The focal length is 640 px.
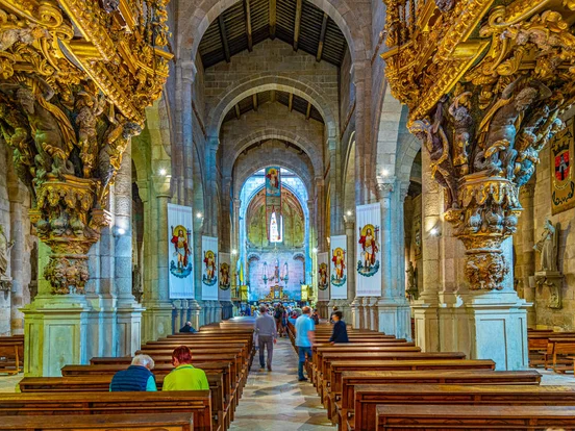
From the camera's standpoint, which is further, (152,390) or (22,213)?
(22,213)

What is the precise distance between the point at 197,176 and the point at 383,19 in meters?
9.20

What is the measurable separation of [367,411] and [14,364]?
11.6 metres

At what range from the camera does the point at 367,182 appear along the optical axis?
1762 centimetres

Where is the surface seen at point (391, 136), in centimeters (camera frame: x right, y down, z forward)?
(264, -200, 1631)

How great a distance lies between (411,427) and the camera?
4.05 m

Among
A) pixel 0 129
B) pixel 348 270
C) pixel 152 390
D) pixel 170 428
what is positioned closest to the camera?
pixel 170 428

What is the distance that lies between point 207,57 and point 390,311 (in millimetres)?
13274

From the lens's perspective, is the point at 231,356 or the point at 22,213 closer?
the point at 231,356

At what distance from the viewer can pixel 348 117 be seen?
2218cm

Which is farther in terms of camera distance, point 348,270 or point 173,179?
point 348,270

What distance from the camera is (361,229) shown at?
1539 cm

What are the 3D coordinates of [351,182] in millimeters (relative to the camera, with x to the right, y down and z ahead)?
(2351, -1204, 23481)

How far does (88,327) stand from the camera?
9033mm

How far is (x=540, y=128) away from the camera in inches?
283

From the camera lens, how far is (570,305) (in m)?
15.5

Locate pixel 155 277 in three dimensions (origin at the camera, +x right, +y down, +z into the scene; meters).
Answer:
(-3.40, 1.60, 16.50)

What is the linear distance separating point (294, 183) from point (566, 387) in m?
47.6

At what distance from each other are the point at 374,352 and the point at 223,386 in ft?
9.34

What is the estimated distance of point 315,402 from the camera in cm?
992

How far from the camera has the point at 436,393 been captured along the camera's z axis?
5.09 meters

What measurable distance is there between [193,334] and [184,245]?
1990 millimetres

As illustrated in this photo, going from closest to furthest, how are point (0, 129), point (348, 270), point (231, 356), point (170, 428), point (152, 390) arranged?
point (170, 428) < point (152, 390) < point (0, 129) < point (231, 356) < point (348, 270)
